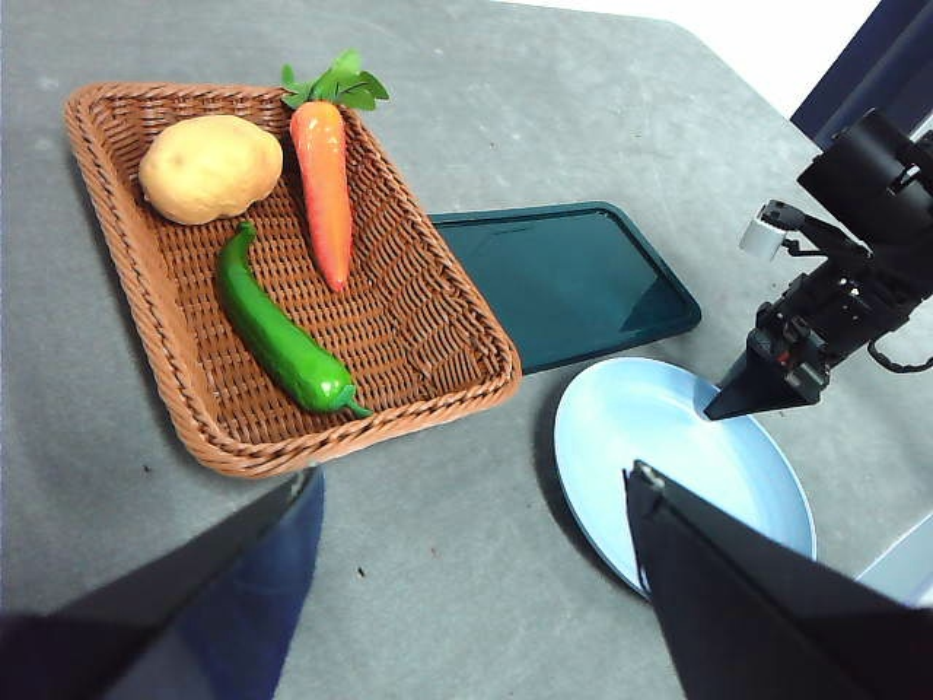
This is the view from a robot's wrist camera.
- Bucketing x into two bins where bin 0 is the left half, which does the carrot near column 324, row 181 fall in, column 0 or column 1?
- column 0
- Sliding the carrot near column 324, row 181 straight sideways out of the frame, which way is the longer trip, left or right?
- right
